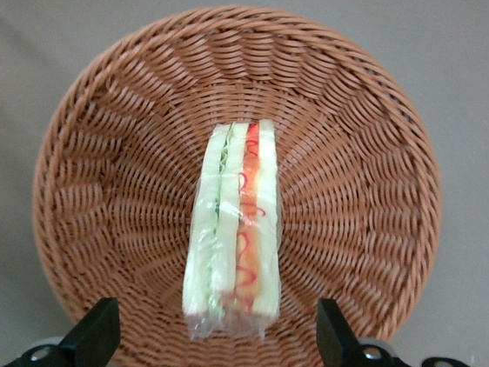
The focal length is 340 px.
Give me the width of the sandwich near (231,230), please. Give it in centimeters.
5.3
